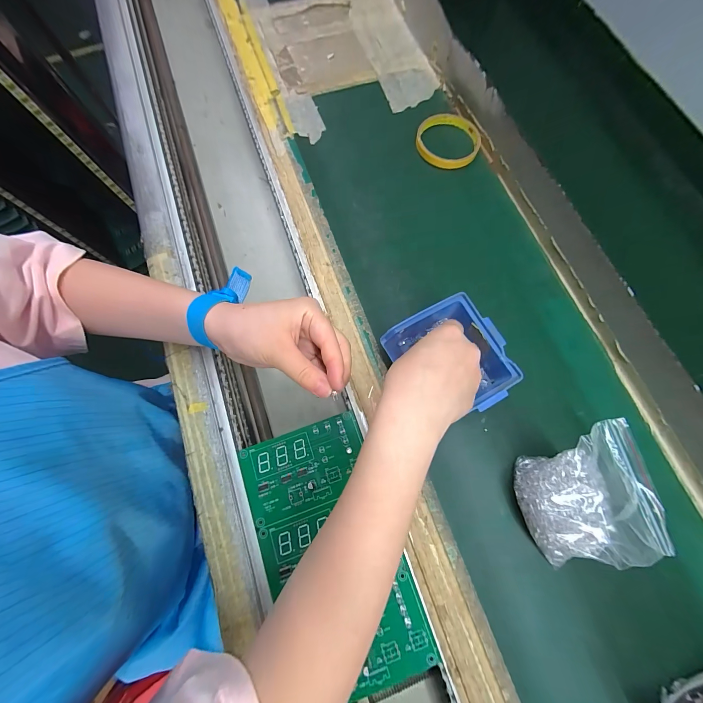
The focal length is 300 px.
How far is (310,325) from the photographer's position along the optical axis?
0.786 feet

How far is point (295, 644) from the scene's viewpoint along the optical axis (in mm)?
173

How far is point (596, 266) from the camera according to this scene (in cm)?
30.4

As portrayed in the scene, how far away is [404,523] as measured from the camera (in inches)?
7.60

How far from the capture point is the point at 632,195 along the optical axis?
1.327m

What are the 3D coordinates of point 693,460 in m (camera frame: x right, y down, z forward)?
(0.320, 0.101, 0.279)

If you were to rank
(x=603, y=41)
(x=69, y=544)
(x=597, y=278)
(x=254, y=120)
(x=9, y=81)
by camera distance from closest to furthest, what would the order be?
1. (x=69, y=544)
2. (x=597, y=278)
3. (x=254, y=120)
4. (x=9, y=81)
5. (x=603, y=41)

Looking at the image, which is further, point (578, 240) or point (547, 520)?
point (578, 240)

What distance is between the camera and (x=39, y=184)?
750 millimetres

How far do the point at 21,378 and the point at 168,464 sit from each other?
0.487 feet

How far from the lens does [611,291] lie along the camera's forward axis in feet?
0.974

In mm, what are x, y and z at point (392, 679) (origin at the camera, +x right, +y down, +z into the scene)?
(35, 281, 256)

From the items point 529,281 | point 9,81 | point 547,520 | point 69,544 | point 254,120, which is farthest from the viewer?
point 9,81

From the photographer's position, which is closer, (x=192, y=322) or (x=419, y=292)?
(x=192, y=322)

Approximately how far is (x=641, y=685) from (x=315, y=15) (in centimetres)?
89.5

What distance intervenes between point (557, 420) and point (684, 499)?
5.08 inches

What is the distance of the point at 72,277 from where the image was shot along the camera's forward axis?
262 mm

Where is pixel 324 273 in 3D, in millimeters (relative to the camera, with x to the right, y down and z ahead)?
(-31, -90, 346)

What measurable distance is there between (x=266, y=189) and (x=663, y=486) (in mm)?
653

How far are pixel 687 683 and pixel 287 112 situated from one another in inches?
27.92

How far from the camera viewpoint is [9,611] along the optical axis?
14.6 cm

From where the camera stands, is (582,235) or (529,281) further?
(529,281)

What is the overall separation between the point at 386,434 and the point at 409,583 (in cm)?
17.8
